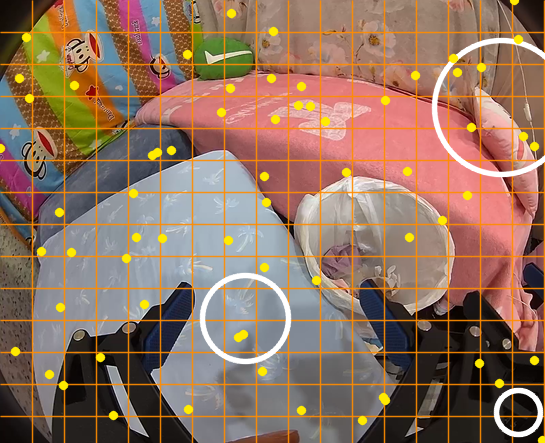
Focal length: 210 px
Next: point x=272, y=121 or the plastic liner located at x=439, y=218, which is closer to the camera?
The plastic liner located at x=439, y=218.

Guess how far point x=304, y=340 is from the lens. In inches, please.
8.1 in.

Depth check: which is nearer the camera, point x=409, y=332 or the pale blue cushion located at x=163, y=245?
Point x=409, y=332.

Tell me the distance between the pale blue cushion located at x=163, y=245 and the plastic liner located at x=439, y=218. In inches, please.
18.1 in.

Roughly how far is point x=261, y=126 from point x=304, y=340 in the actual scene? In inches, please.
17.4 in.

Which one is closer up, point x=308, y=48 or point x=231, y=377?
Point x=231, y=377.

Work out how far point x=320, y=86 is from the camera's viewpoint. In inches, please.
26.3 in.

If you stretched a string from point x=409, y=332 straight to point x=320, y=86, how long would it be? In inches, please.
32.9 in.

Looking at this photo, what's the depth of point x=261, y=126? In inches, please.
18.0 in.

